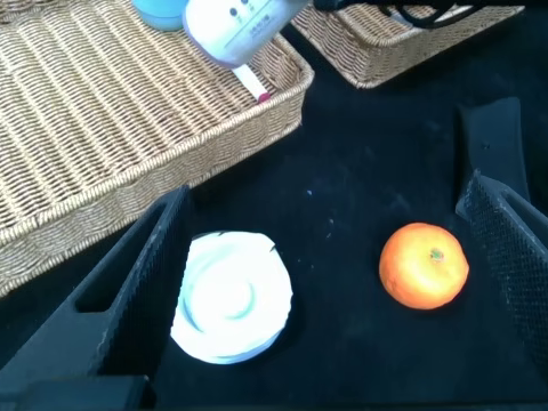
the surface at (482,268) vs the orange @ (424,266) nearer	the orange @ (424,266)
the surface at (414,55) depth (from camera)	464mm
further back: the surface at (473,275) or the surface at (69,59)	the surface at (69,59)
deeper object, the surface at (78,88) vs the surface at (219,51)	the surface at (78,88)
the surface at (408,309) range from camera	325mm
